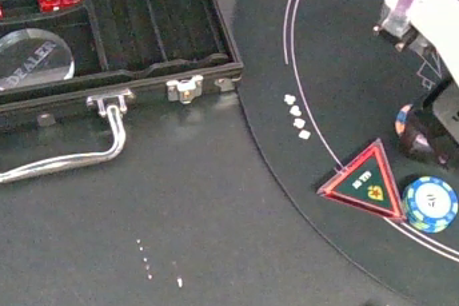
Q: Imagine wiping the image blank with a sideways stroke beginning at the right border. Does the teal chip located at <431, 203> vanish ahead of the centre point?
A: Yes
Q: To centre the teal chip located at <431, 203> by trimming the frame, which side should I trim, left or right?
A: Left
